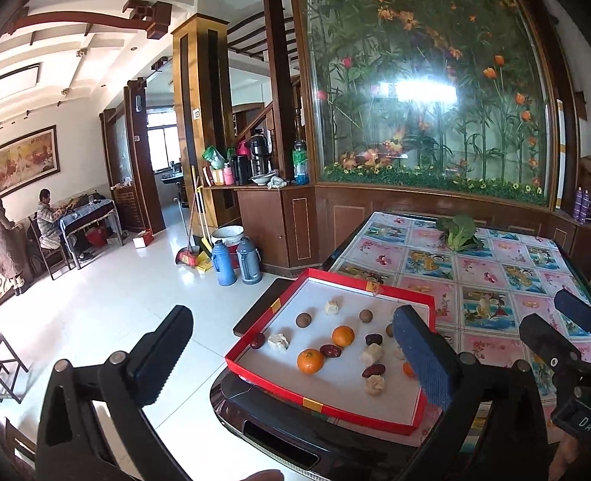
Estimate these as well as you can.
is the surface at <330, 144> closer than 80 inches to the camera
Yes
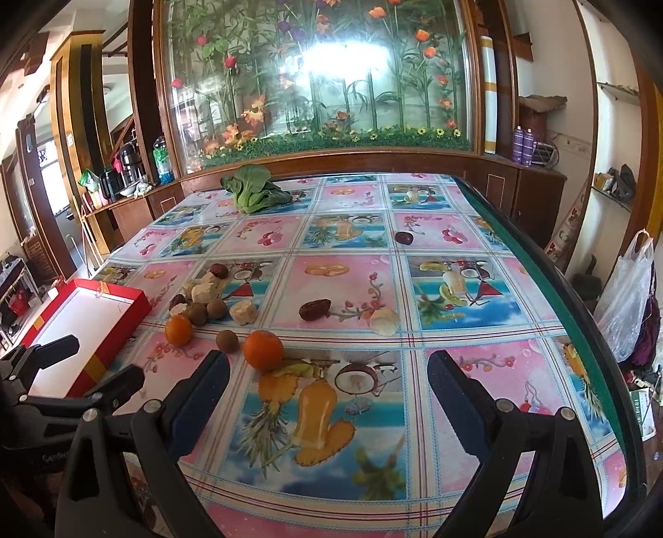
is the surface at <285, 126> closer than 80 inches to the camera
Yes
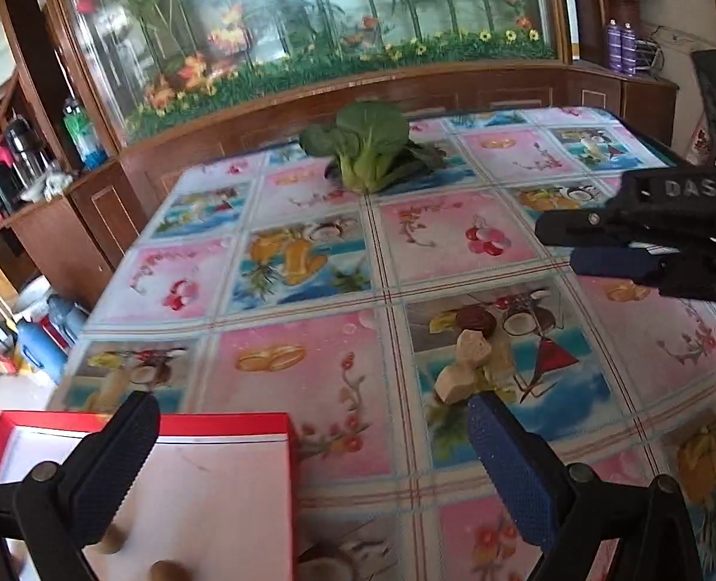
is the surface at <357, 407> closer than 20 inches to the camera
Yes
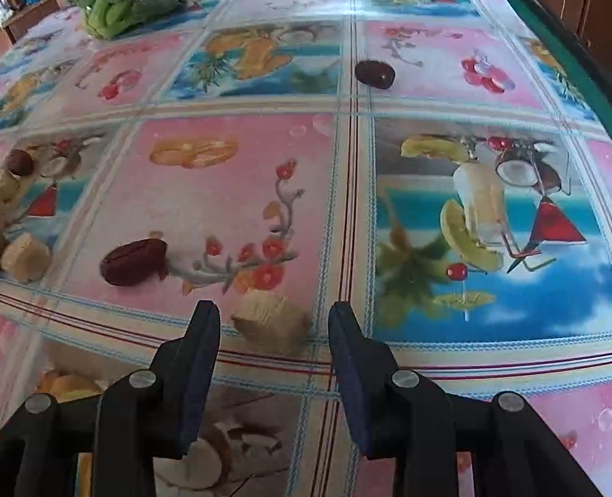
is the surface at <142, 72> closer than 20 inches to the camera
Yes
